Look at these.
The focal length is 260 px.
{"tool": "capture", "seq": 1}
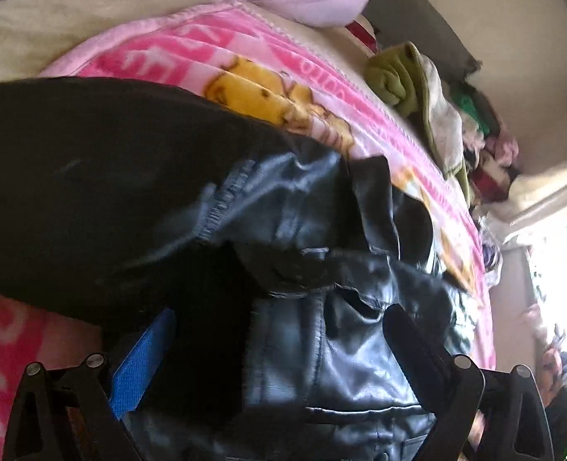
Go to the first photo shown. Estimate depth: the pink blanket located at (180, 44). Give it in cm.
20.5 cm.
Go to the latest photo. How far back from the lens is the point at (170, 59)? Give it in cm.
18.8 cm.
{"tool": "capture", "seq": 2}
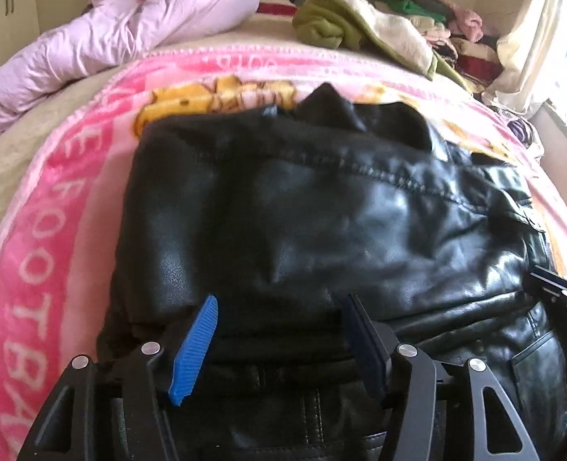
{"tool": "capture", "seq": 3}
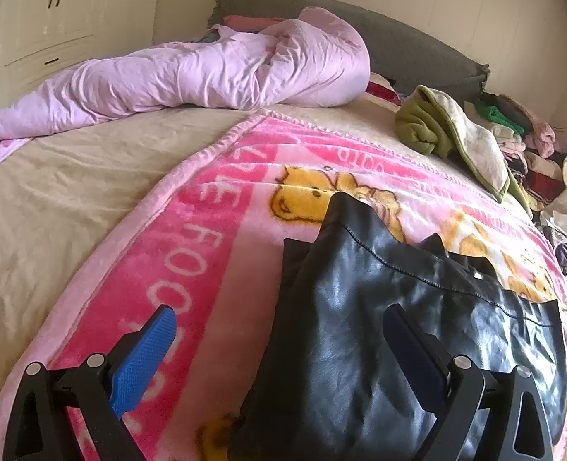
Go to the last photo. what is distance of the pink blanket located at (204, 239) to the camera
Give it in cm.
25.5 cm.
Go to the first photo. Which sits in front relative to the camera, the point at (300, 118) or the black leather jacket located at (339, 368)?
The black leather jacket located at (339, 368).
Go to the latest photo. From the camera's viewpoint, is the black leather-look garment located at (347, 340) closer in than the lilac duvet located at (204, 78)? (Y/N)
Y.
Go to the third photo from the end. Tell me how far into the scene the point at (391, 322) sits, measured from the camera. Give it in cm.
9.8 cm.
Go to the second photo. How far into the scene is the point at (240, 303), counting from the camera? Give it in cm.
10.1 cm.
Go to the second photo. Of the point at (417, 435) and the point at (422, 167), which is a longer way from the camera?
The point at (422, 167).
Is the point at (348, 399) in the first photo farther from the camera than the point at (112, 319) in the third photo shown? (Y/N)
N.
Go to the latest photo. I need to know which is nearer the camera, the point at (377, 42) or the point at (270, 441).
The point at (270, 441).
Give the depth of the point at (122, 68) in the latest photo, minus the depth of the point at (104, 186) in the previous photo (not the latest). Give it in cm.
22.8 cm.
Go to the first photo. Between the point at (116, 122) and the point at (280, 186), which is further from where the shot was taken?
The point at (280, 186).
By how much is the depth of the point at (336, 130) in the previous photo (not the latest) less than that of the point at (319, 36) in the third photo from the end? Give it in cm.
44.3 cm.
